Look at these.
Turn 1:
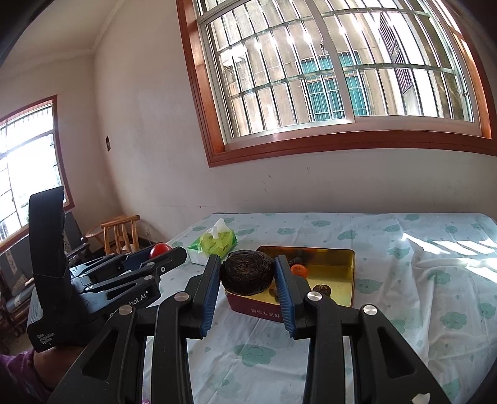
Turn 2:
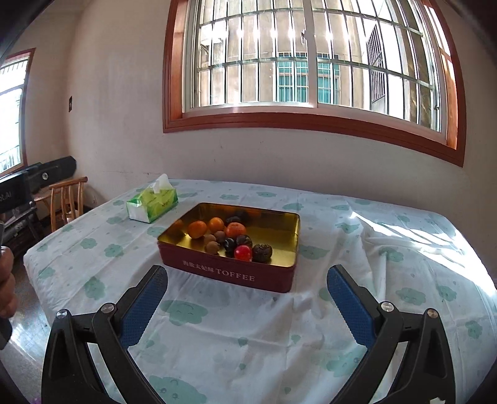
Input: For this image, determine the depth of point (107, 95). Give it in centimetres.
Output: 100.4
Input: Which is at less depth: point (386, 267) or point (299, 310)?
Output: point (299, 310)
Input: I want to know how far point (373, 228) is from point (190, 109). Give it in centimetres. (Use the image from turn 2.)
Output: 106.5
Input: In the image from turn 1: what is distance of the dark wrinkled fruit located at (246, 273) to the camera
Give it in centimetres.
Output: 11.1
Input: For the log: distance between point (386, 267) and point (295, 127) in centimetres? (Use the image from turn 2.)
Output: 59.8
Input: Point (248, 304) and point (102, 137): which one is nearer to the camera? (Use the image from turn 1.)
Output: point (248, 304)
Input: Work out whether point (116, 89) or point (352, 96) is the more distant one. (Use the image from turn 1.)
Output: point (116, 89)
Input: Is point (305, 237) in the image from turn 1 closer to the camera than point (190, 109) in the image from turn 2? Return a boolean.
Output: true
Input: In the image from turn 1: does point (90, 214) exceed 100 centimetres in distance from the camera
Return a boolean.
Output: true
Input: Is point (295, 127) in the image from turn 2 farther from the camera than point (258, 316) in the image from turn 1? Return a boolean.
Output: true
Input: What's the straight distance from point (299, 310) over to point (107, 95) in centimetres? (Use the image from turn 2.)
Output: 176.7
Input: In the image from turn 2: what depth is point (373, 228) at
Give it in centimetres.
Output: 42.1
